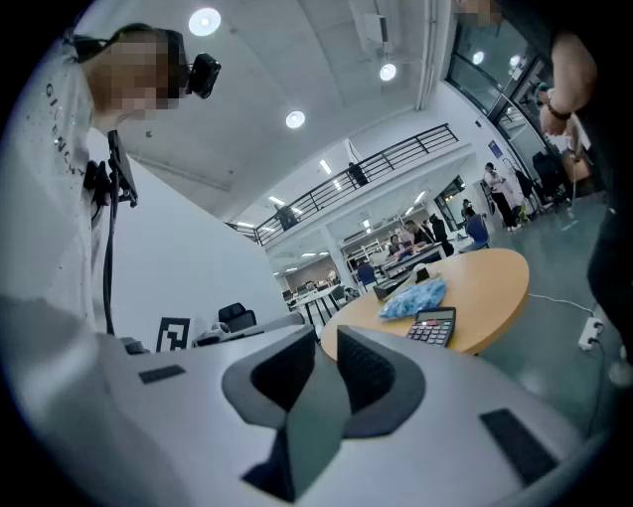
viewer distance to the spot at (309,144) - 4.4 metres
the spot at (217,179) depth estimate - 4.4 metres
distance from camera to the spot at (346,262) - 4.3 metres
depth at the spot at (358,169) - 4.2 metres
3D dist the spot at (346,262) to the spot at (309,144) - 4.1 metres
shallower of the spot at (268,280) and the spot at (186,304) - the spot at (186,304)
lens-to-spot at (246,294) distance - 2.2 metres
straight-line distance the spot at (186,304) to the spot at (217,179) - 4.8 metres
